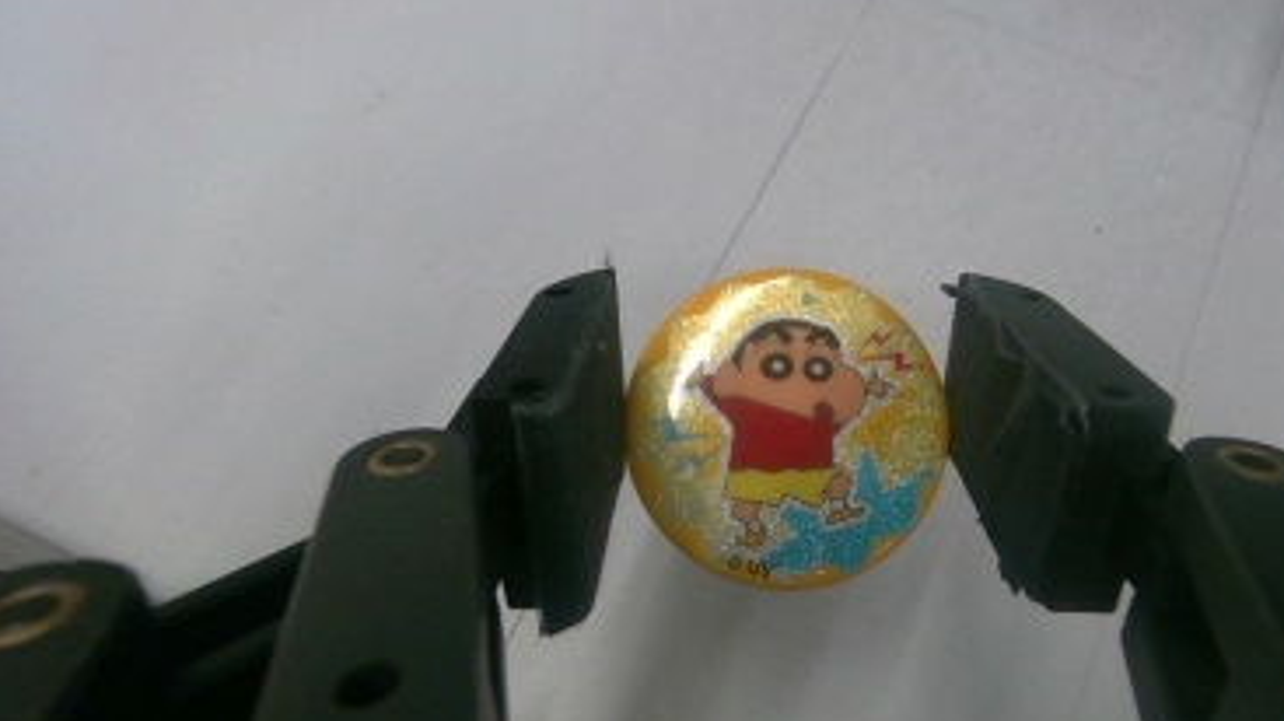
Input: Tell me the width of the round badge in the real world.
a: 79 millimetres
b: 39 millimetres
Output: b
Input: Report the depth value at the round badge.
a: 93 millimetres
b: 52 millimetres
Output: a
